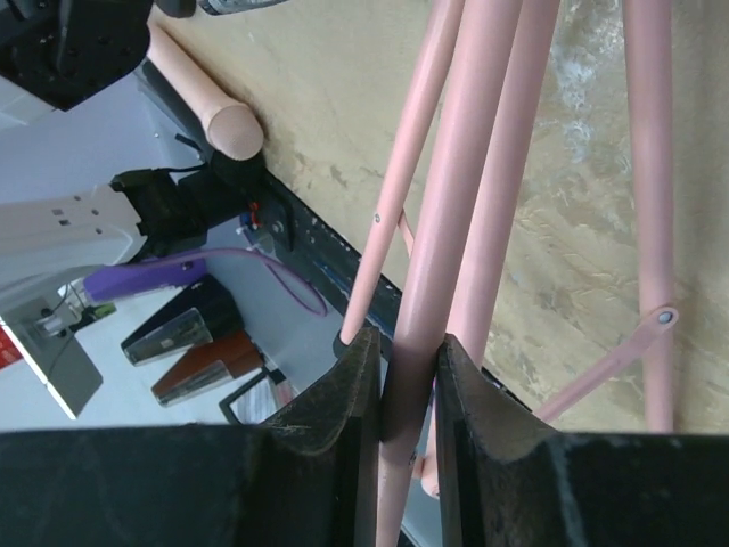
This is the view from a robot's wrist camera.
real distance the point at (42,210) to the point at (590,473) (cm):
48.6
farther item, the point at (590,473) vs the point at (304,64):
point at (304,64)
the point at (451,152) depth value (cm):
11.1
the point at (91,57) → the point at (451,152) length (cm):
20.5
the point at (235,320) observed depth (cm):
97.1
the point at (91,57) range from camera (cm):
23.8
the point at (42,210) z distance from camera (cm):
42.6
distance camera to the point at (262,133) (cm):
47.9
